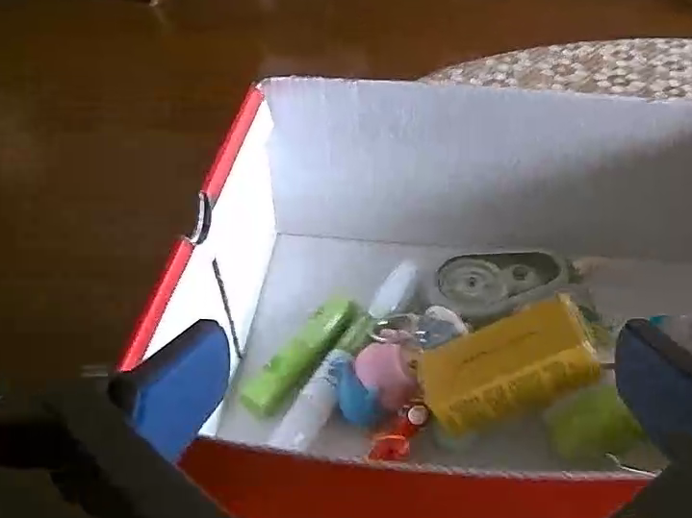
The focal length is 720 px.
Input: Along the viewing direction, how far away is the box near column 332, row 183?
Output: 15.8 inches.
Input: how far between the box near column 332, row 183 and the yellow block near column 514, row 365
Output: 6.5 inches.
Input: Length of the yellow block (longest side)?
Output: 2.8 inches.
